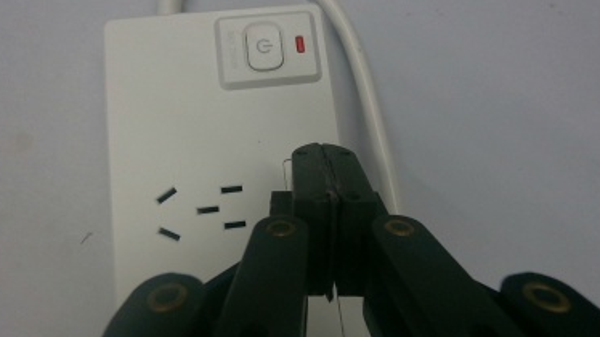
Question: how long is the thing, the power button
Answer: 1.8 centimeters

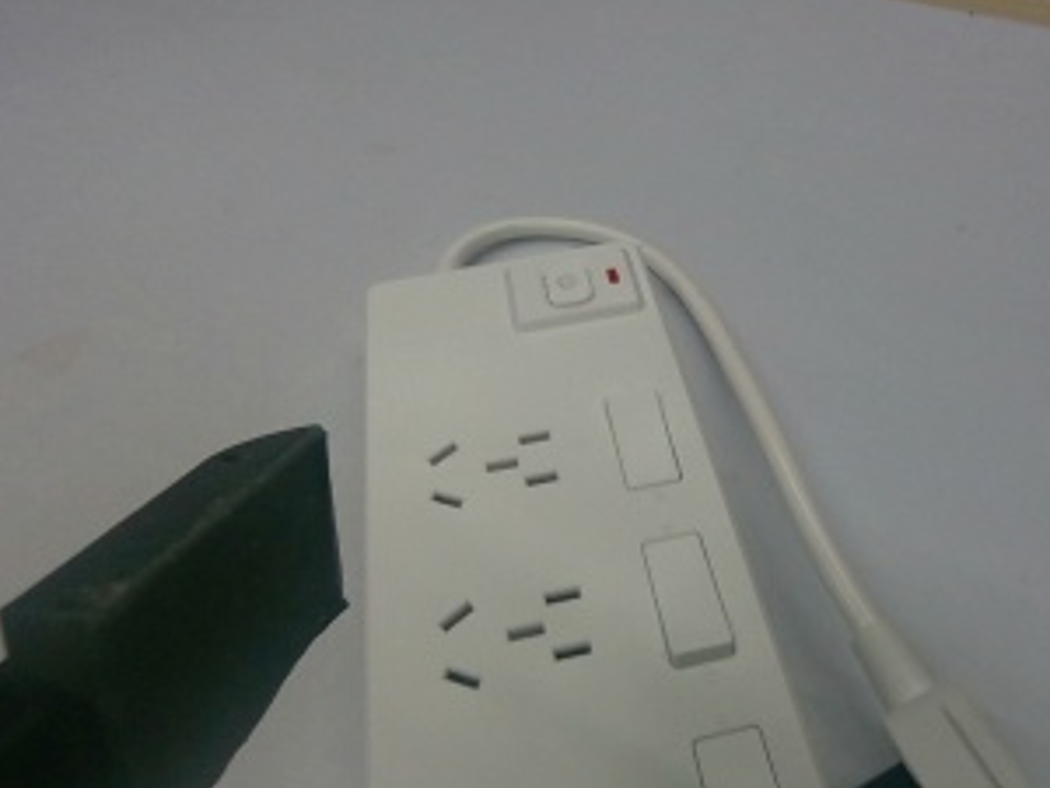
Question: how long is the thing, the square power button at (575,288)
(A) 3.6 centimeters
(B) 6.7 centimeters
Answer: (A) 3.6 centimeters

